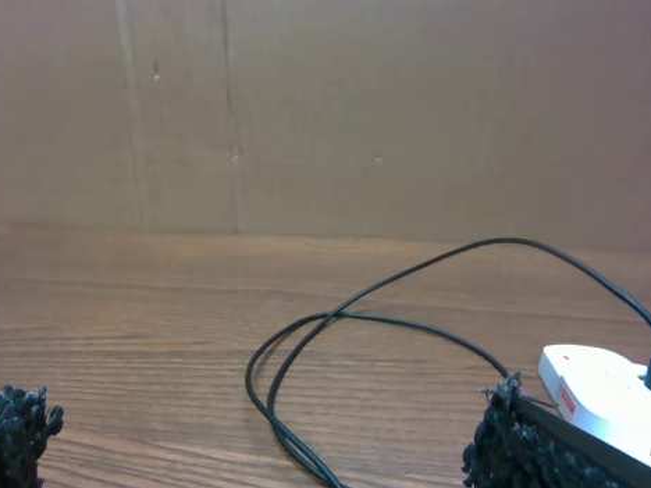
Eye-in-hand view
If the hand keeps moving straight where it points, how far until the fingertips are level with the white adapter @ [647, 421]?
About 4.7 in along the axis.
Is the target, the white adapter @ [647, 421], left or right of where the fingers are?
From what I can see, right.
